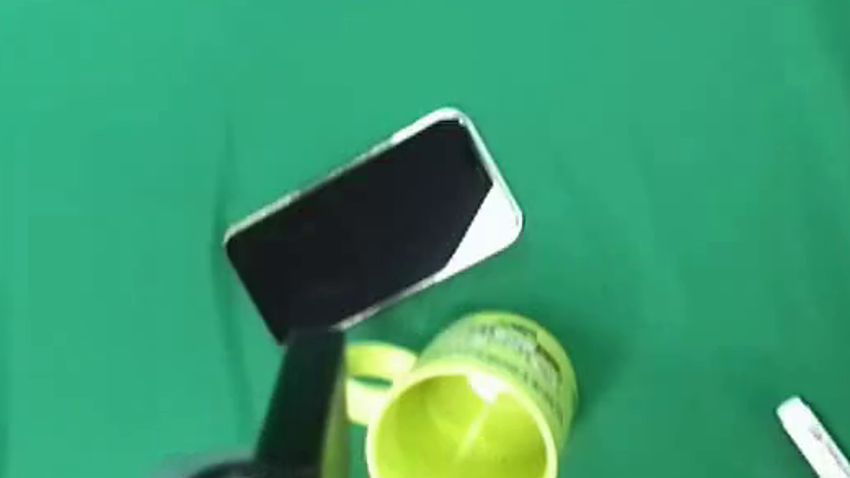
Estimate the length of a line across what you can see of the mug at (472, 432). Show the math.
Actual size ≈ 10.1 cm
Edge pixels: (366, 458), (576, 407)
Size in pixels = √((576 − 366)² + (458 − 407)²) = 216 px
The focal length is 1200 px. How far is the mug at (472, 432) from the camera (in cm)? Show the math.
Depth = focal length × actual size ÷ size in pixels = 1200 × 10.1 ÷ 216 = 56.1 cm
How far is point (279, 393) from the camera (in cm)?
14.0
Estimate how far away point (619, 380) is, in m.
0.604
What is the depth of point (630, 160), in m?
0.581
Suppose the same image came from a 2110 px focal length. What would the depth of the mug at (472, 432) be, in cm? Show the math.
Depth = focal length × actual size ÷ size in pixels = 2110 × 10.1 ÷ 216 = 98.7 cm
